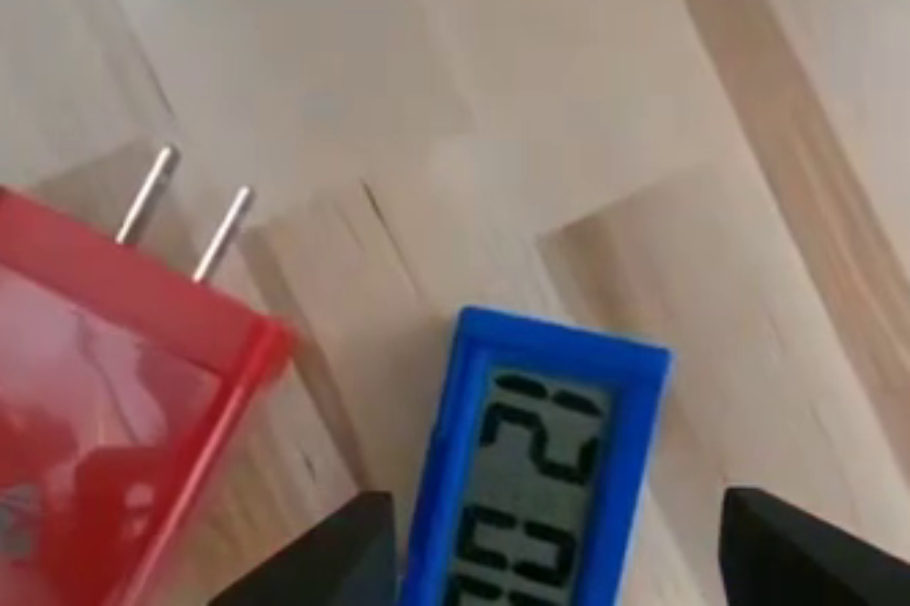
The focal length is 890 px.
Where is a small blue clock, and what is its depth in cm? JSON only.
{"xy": [530, 514], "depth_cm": 13.4}
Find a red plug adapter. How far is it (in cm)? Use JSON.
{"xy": [50, 437], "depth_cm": 11.5}
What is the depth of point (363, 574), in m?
0.09
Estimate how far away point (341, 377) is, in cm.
14.8
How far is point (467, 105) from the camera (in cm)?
14.9
